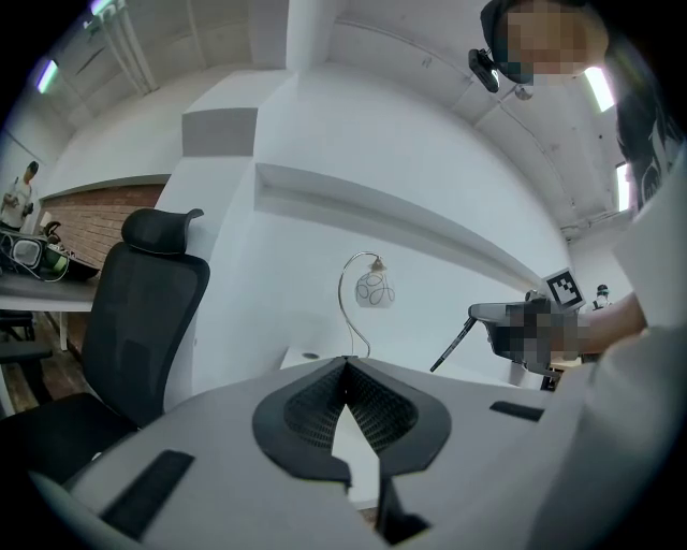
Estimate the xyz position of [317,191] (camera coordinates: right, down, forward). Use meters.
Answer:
(-0.131, -0.414, 0.747)

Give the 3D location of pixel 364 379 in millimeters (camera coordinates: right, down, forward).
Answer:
(12, 60, 84)

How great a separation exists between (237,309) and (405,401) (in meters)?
0.746

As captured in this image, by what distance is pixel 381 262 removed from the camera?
1.821 ft

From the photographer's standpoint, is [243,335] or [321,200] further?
[321,200]

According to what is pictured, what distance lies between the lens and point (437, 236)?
908 millimetres

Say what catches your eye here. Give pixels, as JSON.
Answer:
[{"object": "pen", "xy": [451, 347]}]

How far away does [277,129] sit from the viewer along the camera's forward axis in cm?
61.3

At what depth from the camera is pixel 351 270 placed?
0.756 meters

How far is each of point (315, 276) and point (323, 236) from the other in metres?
0.195

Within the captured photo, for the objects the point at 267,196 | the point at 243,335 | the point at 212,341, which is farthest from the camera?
the point at 267,196

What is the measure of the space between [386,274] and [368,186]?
0.415m

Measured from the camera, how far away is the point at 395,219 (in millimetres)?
856

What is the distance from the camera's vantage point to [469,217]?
787mm

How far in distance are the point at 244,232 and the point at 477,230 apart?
1251mm

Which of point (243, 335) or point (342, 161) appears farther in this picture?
point (342, 161)

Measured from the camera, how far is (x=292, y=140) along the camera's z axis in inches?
24.48

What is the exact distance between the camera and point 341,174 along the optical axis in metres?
0.642
